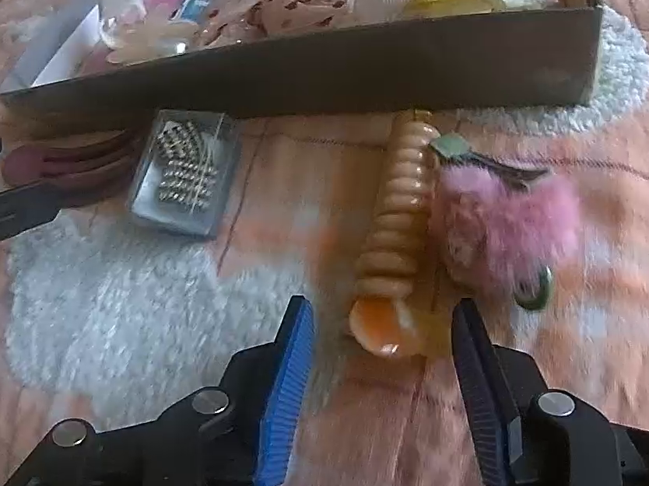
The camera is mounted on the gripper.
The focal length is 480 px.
[request] Can u tell how long the pink pompom is
Give it in centimeters. Reply in plain English.
[reply] 4.1cm.
[request] Please report the distance between the lens and the pink pompom. Give it in centimeters. Reply in plain English.
[reply] 11.3cm from the camera.
